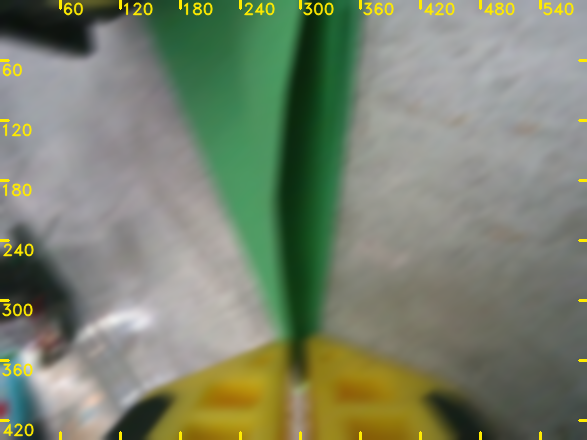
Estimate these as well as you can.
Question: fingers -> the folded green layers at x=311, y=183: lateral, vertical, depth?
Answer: right 0.003 meters / up 0.045 meters / forward 0.006 meters

